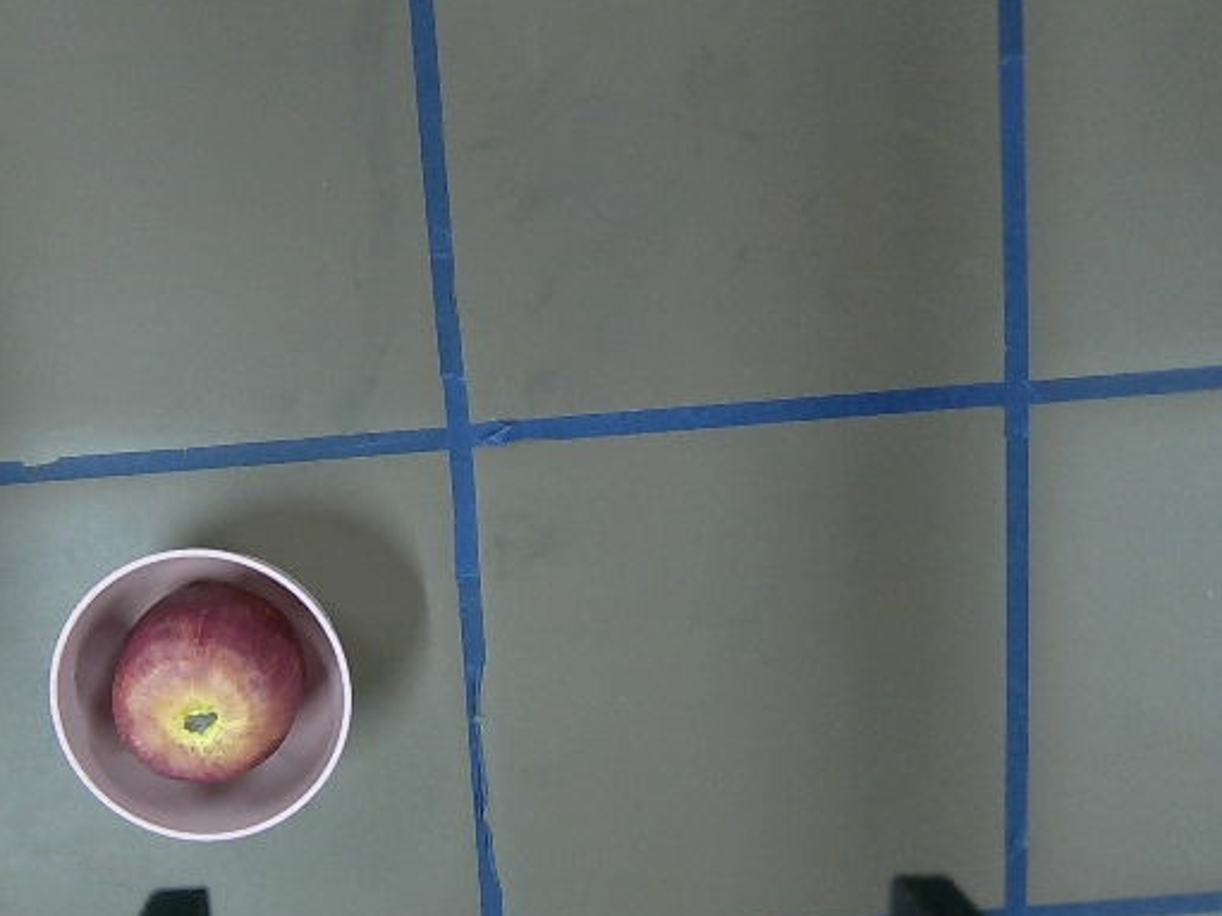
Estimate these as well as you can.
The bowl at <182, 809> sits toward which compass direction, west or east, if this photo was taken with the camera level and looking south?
East.

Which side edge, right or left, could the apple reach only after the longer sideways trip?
Right.

